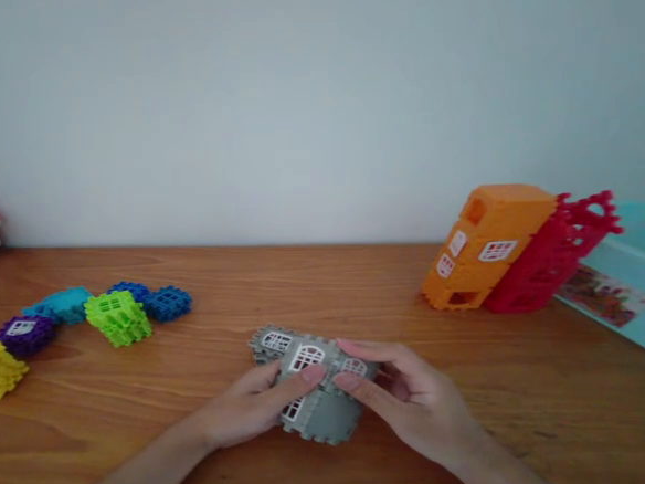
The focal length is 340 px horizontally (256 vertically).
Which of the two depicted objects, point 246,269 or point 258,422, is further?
point 246,269

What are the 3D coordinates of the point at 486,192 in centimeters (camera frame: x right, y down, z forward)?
(15.4, -6.0, 41.2)

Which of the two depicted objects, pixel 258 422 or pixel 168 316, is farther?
pixel 168 316

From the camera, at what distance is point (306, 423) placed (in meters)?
0.236

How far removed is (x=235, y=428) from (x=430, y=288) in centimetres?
35.3

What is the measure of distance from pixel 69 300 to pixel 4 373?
0.143 meters

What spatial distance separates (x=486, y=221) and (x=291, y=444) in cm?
34.0

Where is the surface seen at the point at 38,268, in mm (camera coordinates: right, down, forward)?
(-488, 51, 498)

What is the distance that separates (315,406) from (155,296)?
289 mm

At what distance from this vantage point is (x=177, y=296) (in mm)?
423

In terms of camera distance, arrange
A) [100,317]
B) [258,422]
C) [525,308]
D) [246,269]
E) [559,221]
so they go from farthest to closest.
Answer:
[246,269] > [525,308] > [559,221] > [100,317] > [258,422]

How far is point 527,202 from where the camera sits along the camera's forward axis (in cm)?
39.6

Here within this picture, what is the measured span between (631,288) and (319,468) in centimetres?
41.5

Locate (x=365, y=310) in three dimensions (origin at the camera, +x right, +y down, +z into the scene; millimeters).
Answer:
(55, 121, 477)

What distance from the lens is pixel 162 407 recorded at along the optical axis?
0.281 metres

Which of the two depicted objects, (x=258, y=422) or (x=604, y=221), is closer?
(x=258, y=422)

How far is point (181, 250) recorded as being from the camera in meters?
0.576

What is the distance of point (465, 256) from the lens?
0.433 m

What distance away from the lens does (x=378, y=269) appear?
567 millimetres

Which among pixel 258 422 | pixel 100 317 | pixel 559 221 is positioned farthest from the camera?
pixel 559 221

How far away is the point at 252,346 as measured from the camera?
14.35 inches

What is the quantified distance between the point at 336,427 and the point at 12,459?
292 mm

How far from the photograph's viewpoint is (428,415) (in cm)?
24.9
